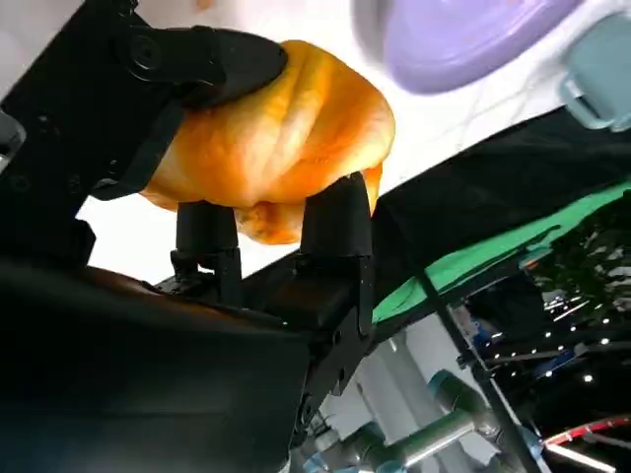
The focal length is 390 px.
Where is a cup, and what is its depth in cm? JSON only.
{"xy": [601, 69], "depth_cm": 38.4}
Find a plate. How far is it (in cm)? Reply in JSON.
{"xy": [463, 40], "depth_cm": 27.7}
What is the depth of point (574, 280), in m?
3.513
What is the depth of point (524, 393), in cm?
451.6
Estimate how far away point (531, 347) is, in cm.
465.0
